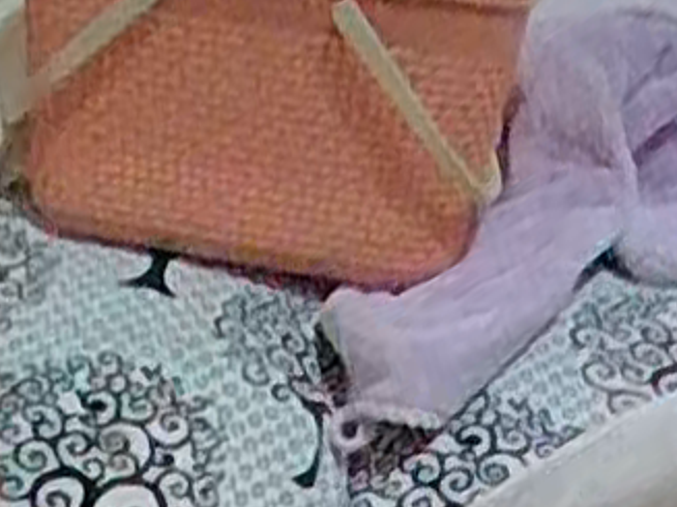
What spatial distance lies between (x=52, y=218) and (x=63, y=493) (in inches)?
7.19

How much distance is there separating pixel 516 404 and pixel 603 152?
0.18 metres

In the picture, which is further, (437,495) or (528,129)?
(528,129)

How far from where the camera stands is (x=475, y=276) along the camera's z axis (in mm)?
768

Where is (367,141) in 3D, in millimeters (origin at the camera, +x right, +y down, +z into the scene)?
(15, -58, 744)

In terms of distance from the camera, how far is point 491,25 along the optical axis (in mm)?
738

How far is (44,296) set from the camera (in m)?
0.73

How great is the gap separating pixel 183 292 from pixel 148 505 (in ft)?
0.44

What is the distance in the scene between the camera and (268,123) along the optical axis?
74.5 centimetres

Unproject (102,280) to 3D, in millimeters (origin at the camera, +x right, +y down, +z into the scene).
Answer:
(-124, 14, 749)

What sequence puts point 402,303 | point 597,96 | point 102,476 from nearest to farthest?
point 102,476 < point 402,303 < point 597,96

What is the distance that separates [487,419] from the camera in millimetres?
719

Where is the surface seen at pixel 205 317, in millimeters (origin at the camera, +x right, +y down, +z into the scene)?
(-69, 33, 742)

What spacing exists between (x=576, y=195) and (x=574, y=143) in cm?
3.5

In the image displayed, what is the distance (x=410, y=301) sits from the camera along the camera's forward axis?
75.3 centimetres

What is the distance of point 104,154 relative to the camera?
75.7 centimetres

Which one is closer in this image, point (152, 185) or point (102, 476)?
point (102, 476)

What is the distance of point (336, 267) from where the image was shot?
0.76 m

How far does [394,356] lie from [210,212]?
12.8 centimetres

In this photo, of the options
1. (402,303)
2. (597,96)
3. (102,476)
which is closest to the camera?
(102,476)

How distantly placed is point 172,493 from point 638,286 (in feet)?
0.94

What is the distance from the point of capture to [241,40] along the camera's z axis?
28.42 inches
